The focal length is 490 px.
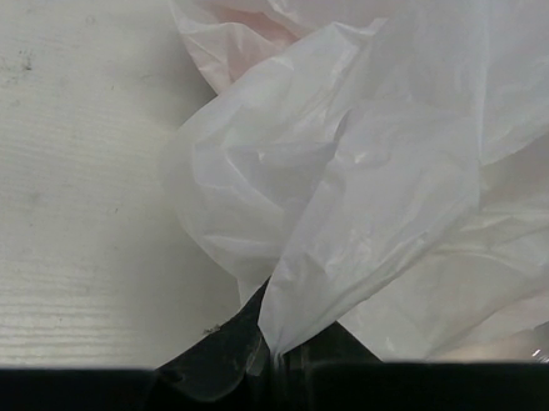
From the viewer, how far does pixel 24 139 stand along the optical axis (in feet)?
0.827

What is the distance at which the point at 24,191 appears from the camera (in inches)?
9.54

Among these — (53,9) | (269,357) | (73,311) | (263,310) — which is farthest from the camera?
(53,9)

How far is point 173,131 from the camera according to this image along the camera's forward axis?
28.7 centimetres

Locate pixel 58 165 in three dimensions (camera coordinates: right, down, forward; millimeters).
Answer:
(-108, -20, 253)

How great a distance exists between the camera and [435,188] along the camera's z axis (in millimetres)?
118

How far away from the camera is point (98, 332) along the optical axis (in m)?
0.231

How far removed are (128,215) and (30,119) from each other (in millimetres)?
68

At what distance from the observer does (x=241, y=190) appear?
169 mm

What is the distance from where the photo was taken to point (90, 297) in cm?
23.5

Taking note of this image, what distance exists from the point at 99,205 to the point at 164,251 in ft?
0.130

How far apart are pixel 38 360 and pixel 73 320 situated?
0.022m

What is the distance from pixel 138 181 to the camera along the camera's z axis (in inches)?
10.48

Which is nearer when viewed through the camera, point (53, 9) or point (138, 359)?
point (138, 359)

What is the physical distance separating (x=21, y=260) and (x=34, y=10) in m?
0.142

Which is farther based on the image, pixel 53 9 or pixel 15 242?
pixel 53 9

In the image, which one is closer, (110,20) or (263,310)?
(263,310)

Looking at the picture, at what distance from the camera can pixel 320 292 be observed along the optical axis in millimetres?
108

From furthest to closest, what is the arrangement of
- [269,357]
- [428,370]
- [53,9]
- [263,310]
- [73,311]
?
[53,9] > [73,311] > [263,310] > [269,357] > [428,370]

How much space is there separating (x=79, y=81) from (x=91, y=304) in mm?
122

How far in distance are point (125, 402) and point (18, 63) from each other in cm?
27.8

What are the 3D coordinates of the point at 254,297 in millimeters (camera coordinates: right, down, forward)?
(-5, 23, 119)

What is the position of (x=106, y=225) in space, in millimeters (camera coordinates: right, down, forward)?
(-84, 10, 251)
